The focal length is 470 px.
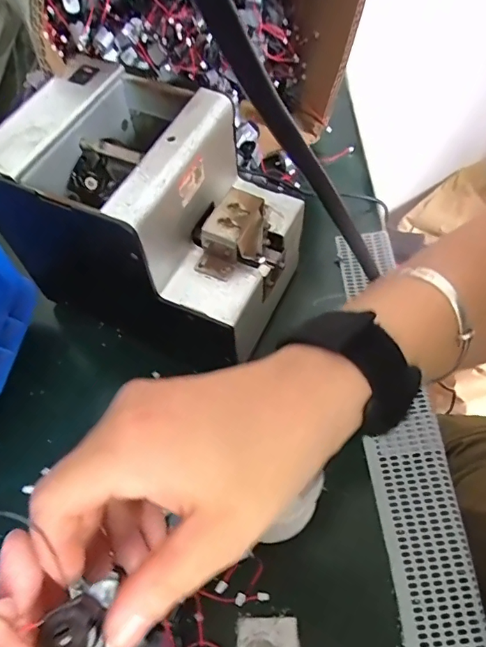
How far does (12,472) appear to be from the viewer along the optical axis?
0.326m

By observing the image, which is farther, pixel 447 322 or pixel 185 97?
pixel 185 97

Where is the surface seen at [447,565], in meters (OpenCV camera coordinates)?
(0.129, 0.153, 0.282)

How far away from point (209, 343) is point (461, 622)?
23.4 centimetres

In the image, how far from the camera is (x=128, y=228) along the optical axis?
25.8 centimetres

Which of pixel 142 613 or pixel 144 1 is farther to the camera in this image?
pixel 144 1

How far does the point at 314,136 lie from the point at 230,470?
446 millimetres

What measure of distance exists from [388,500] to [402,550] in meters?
0.032

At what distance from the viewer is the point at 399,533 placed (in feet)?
0.970

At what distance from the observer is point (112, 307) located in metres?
0.361

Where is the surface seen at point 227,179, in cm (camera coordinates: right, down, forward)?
(-1.1, -10.8, 36.1)

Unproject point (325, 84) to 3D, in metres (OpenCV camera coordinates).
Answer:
(0.083, -0.240, 0.489)

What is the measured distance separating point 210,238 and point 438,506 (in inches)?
9.20

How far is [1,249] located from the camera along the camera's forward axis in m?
0.338

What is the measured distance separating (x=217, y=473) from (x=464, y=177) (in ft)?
3.065

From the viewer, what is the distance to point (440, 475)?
12.26 inches

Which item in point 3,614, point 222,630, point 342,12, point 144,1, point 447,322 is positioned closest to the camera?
point 3,614

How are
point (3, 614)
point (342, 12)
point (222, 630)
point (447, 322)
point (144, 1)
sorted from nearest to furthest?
point (3, 614) → point (447, 322) → point (222, 630) → point (342, 12) → point (144, 1)

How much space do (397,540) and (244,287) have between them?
0.635 feet

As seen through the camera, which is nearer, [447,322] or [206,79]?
[447,322]

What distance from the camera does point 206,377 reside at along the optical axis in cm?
18.7

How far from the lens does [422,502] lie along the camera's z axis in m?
0.305

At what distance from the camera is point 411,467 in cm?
31.8
